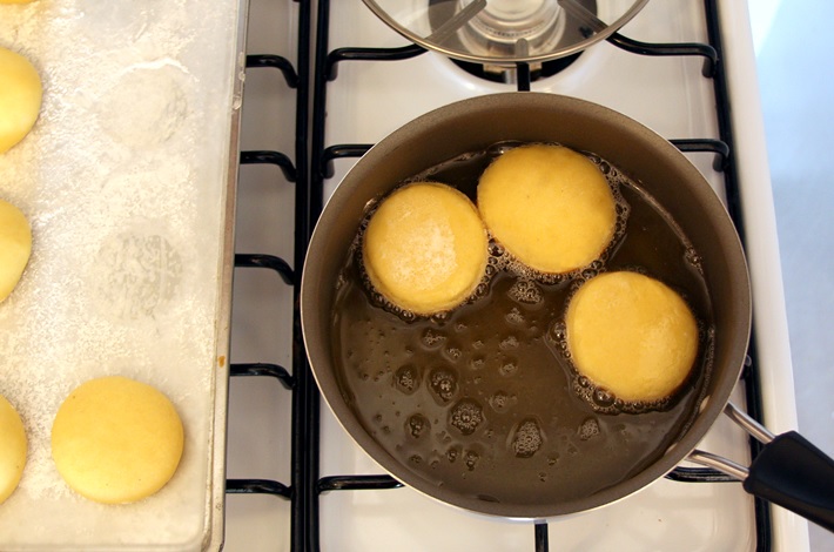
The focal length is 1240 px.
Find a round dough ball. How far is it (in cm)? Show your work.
Location: (547, 207)
Opposite edges: (486, 169), (607, 244)
Apparent span = sqrt((607 - 486)**2 + (244 - 169)**2) = 142 px
Physical span ~ 7.7 cm
Depth = focal length * physical span / apparent span = 1240 * 7.7 / 142 = 67.2 cm
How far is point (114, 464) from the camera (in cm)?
64.8
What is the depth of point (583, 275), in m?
0.676
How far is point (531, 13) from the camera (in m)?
0.705
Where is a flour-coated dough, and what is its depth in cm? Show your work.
Location: (116, 439)
Opposite edges: (52, 438), (183, 442)
Apparent span = sqrt((183 - 52)**2 + (442 - 438)**2) = 131 px
Physical span ~ 6.9 cm
Depth = focal length * physical span / apparent span = 1240 * 6.9 / 131 = 65.3 cm
